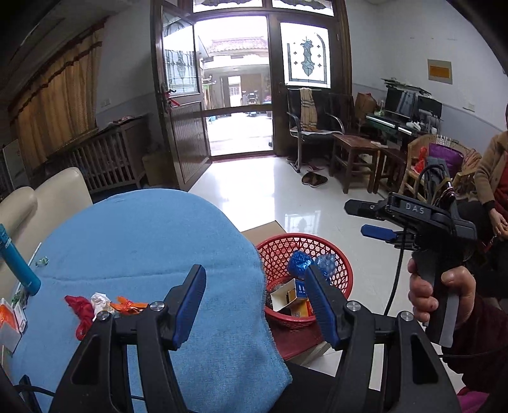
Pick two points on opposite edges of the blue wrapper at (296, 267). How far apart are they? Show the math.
True span ≈ 6.6 cm
Endpoints: (292, 276), (306, 253)
Apparent span = √((306 - 292)² + (276 - 253)²) = 27 px
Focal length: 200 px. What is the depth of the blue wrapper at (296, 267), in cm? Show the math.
Distance = focal length · true span / apparent span = 200 · 6.6 / 27 = 48.9 cm
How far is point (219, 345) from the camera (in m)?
0.236
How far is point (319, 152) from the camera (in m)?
2.495
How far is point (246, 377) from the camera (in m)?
0.197
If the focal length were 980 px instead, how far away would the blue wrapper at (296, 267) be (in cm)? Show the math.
Distance = focal length · true span / apparent span = 980 · 6.6 / 27 = 239.6 cm
